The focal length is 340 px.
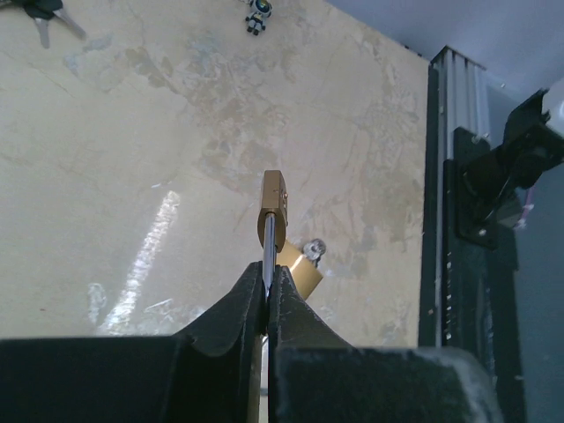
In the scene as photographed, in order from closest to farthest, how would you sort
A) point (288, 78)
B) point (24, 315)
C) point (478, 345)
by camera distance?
point (24, 315) < point (478, 345) < point (288, 78)

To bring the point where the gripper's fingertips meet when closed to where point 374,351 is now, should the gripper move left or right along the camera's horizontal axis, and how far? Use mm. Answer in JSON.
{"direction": "right", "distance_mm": 17}

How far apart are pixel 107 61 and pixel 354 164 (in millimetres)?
312

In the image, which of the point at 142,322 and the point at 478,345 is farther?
the point at 478,345

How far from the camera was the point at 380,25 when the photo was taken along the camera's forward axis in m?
0.629

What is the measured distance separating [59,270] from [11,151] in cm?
11.8

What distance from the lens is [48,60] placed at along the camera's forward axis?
0.343 metres

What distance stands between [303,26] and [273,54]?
0.090m

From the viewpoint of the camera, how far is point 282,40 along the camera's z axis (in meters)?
0.485

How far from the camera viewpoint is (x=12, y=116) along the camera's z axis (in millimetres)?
311

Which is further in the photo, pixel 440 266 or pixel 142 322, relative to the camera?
pixel 440 266

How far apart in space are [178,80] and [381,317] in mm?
354

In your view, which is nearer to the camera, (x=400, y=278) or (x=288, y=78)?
(x=400, y=278)

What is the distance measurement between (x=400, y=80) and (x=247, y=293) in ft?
1.803

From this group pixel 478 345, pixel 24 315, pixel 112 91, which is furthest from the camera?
pixel 478 345

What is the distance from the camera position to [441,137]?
0.545 m

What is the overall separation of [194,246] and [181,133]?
0.127 meters

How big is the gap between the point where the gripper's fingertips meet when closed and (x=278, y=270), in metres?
0.014

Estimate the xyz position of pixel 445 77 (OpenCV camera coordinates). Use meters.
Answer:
(0.285, -0.248, 0.616)

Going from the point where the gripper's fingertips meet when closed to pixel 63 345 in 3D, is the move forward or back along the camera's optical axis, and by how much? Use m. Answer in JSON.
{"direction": "back", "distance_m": 0.115}

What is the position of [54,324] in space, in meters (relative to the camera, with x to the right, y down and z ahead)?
(-0.183, 0.087, 0.266)

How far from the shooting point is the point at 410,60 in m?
0.592

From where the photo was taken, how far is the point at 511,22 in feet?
1.923

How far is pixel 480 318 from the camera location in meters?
0.426

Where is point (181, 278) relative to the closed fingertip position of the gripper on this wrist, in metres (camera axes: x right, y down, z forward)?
(-0.089, 0.035, 0.167)

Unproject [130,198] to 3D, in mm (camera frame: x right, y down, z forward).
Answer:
(-149, -15, 325)

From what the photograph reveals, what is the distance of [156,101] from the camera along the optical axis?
1.223 feet
